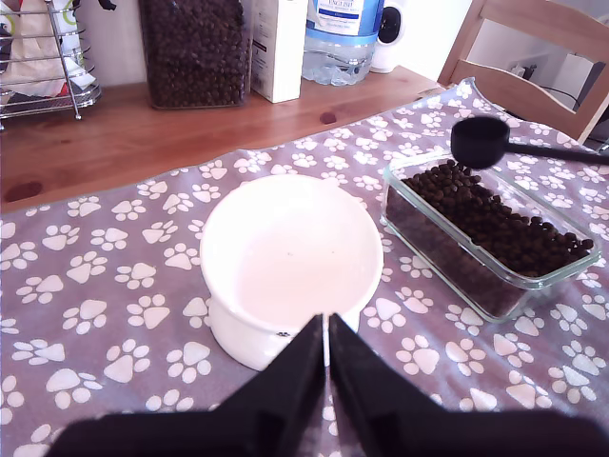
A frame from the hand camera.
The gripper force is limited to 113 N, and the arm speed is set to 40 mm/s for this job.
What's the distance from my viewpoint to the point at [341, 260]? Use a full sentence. The point at [341, 260] is at a depth of 0.338 m.
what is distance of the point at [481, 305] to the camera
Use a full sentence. The estimated depth of the point at [481, 305] from the camera is 0.369 m.
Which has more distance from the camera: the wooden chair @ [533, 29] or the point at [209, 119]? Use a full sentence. Between the point at [209, 119] and the wooden chair @ [533, 29], the greater distance from the camera belongs to the wooden chair @ [533, 29].
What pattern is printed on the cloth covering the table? White paw prints
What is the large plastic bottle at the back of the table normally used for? Holding drinking water
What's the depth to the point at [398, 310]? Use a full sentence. The z-distance from the camera to the point at [398, 310] is 0.366 m.
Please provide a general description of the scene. A round white bowl stands on a table partly covered by a cloth, beside a clear rectangular container of small dark brown pieces with a black scoop above it. Behind them are a wire basket, a large container of dark contents, a carton and a plastic water bottle, with a wooden chair at the upper right. Dark gripper parts are visible at the bottom edge.
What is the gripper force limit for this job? 113 N
